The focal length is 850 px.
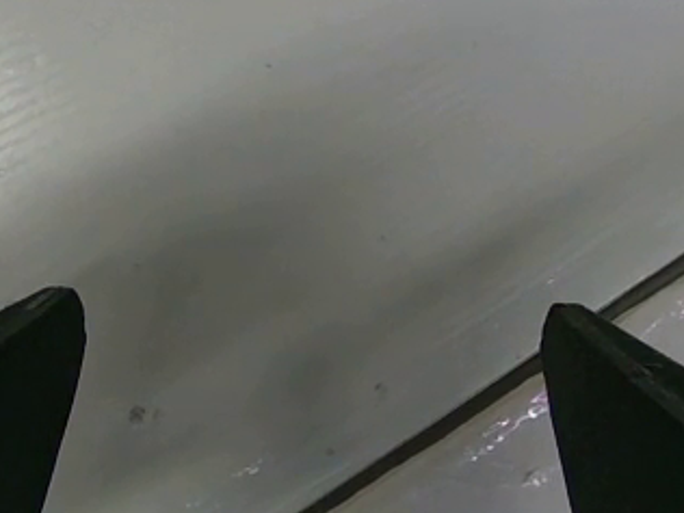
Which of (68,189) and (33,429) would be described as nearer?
(33,429)

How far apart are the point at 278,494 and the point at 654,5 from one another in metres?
0.170

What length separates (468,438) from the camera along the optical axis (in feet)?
0.755

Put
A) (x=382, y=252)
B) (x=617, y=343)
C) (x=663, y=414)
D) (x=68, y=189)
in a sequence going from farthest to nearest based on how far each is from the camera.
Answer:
1. (x=382, y=252)
2. (x=68, y=189)
3. (x=617, y=343)
4. (x=663, y=414)

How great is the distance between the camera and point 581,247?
23.7 cm

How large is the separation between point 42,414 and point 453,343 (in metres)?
0.121

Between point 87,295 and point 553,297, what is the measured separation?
4.86 inches

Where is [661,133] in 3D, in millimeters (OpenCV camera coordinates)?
(92, -36, 243)

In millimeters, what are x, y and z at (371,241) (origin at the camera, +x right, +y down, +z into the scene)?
(8, -4, 218)

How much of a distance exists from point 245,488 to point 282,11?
0.118m

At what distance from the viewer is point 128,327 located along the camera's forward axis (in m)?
0.201

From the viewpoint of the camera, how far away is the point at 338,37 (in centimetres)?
21.1

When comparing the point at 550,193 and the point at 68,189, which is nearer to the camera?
the point at 68,189

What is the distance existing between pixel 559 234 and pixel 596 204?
14 millimetres

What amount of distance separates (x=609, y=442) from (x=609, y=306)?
13.5cm

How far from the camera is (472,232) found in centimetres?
22.7

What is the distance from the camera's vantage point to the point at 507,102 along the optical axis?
22.7 cm

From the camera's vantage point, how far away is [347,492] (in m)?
0.222

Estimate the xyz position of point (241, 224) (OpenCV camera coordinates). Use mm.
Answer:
(-24, -8, 207)

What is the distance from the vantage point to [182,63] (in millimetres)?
200

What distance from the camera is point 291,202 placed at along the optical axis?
8.29 inches

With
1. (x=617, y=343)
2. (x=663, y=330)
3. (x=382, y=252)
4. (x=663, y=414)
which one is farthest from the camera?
(x=663, y=330)

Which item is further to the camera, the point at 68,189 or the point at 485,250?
the point at 485,250
